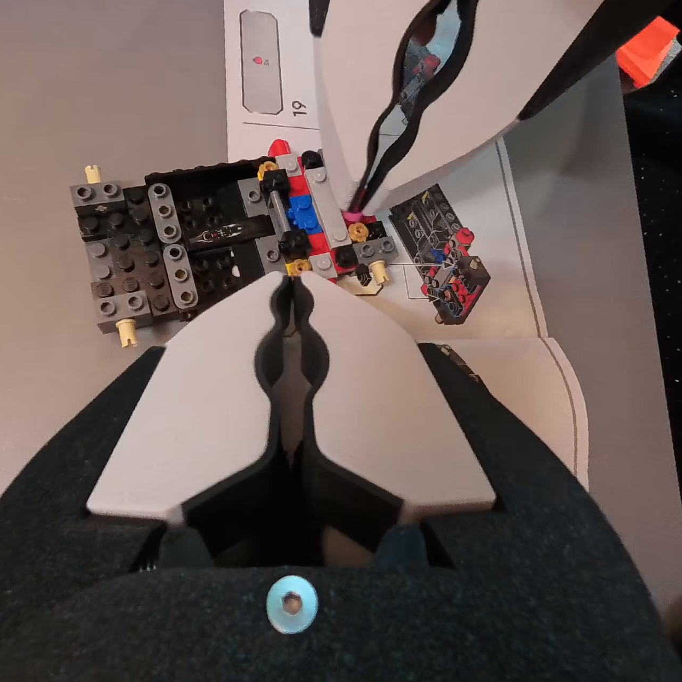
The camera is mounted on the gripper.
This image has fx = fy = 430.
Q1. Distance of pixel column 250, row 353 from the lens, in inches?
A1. 3.6 in.

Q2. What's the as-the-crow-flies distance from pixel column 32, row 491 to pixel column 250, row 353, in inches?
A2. 1.8 in.

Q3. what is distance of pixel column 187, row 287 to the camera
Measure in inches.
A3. 5.4 in.

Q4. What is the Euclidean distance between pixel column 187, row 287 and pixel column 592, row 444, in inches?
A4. 6.6 in.

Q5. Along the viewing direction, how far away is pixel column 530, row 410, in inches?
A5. 6.6 in.

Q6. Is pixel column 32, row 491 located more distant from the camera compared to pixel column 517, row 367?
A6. No.

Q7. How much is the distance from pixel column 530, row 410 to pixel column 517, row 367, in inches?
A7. 0.6 in.

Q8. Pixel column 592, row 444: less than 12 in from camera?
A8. Yes.

